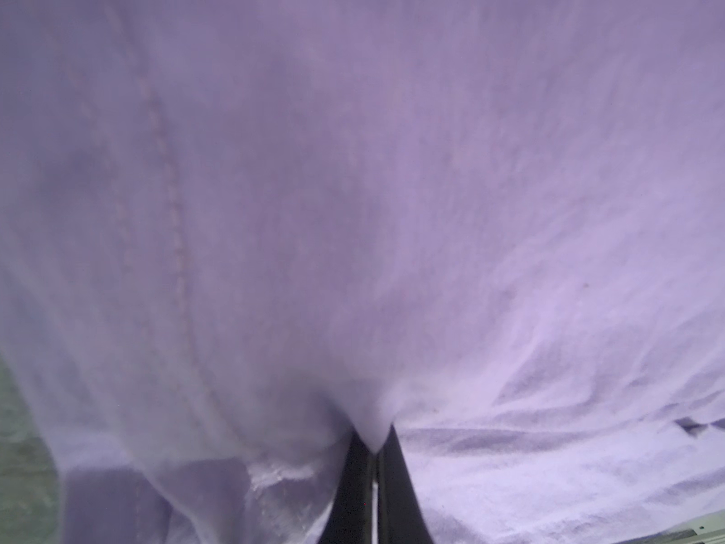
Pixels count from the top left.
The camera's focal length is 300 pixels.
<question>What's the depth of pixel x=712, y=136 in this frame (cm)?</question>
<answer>5.6</answer>
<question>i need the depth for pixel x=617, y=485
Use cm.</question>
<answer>15.8</answer>
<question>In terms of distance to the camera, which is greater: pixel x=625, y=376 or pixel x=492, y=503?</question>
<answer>pixel x=492, y=503</answer>
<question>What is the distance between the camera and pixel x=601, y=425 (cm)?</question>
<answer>11.3</answer>
